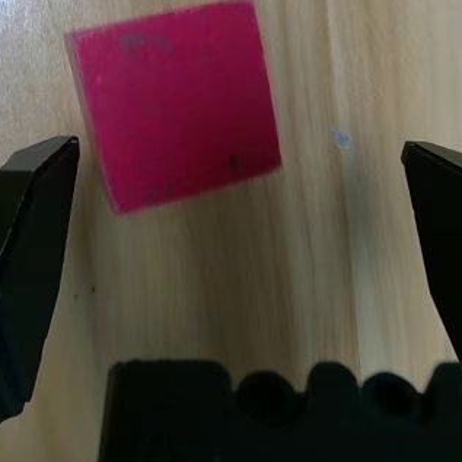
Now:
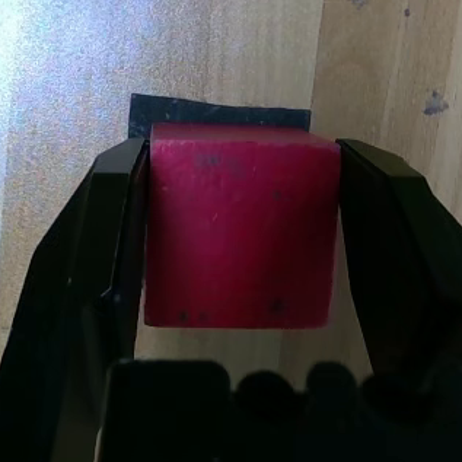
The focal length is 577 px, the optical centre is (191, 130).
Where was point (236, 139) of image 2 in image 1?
moved
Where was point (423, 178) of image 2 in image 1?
on the gripper
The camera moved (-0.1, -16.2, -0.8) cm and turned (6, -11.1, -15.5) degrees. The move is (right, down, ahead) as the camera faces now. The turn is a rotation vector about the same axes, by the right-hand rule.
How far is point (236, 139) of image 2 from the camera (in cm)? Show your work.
Match in image 1: it moved, so can't triangulate
Depth ~ 13.1 cm
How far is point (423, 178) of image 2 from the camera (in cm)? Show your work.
Match in image 1: it moves with the camera, so can't triangulate
Depth ~ 11.0 cm
